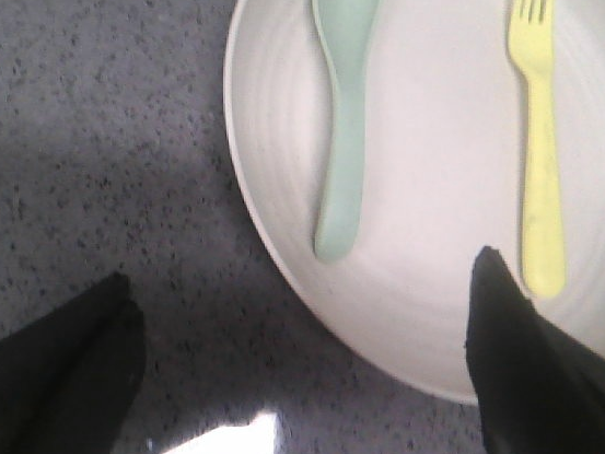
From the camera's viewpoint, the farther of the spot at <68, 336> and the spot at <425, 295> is the spot at <425, 295>.
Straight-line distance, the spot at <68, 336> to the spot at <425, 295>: 0.183 m.
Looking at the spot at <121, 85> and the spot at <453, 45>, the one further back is the spot at <453, 45>.
